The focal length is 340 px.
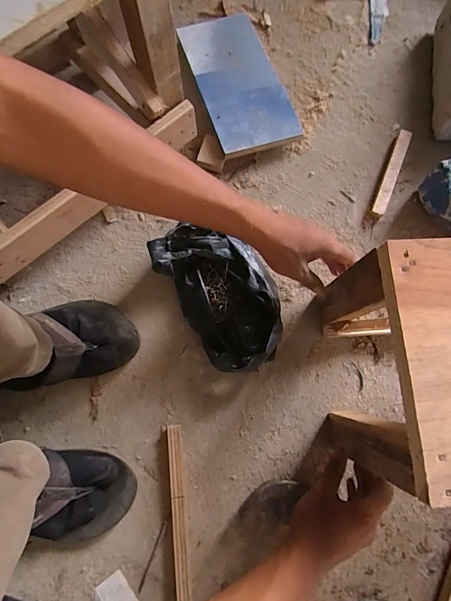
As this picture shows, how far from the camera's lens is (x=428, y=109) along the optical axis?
0.58 meters

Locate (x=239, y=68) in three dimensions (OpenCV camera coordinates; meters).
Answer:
(0.024, -0.394, 0.572)

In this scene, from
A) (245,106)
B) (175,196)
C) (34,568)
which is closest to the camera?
(175,196)

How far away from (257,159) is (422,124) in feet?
0.96

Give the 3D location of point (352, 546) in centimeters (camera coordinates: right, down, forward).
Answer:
(12.8, 24.8, 34.0)

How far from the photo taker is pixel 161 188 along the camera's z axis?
0.961 feet

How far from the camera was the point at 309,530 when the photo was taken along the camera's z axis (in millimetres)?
349

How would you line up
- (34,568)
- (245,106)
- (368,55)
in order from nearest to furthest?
(34,568) → (245,106) → (368,55)

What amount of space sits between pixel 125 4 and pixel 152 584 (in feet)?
2.22

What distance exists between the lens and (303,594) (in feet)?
1.04

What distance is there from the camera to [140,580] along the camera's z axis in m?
0.44

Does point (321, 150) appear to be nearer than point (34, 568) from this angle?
No

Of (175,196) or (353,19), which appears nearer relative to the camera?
(175,196)

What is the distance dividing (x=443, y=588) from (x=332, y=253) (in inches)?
17.85

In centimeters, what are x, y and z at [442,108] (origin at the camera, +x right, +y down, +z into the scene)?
(34.4, -30.5, 53.5)

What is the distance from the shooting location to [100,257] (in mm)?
527

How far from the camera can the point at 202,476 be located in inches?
18.39

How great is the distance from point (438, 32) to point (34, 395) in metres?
0.89

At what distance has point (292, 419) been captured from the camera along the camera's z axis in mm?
482

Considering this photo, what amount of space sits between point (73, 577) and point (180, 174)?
0.52 meters

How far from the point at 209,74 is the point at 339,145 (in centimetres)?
25.0

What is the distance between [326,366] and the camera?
49.5 cm

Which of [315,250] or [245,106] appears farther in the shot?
[245,106]
